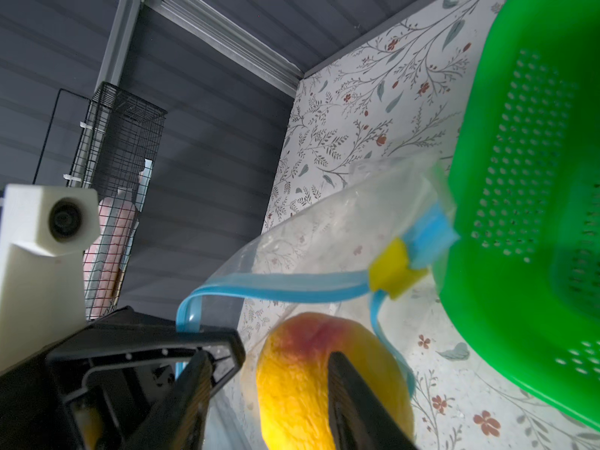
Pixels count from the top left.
**Question:** how far past the point at [14, 330] is the point at [343, 120], depth-wise
Give it in millimetres. Use a full sentence.
**Answer:** Behind the point at [14, 330], at a greater camera distance, sits the point at [343, 120], by 357 mm.

**Question:** how far past the point at [52, 336] is the point at [113, 158], depth-wise
Give it in millimetres. Use a full sentence.
**Answer:** Behind the point at [52, 336], at a greater camera distance, sits the point at [113, 158], by 330 mm.

**Question:** how far past the point at [74, 34] is the point at [162, 41], depth-wise
Give it in millimetres. Use a full sentence.
**Answer:** Behind the point at [74, 34], at a greater camera distance, sits the point at [162, 41], by 82 mm.

**Question:** Tell me how far into the scene the point at [335, 345] sits, measured from the camera. Give it in millimetres. Tell me briefly.
**Answer:** The camera depth at the point at [335, 345] is 101 mm.

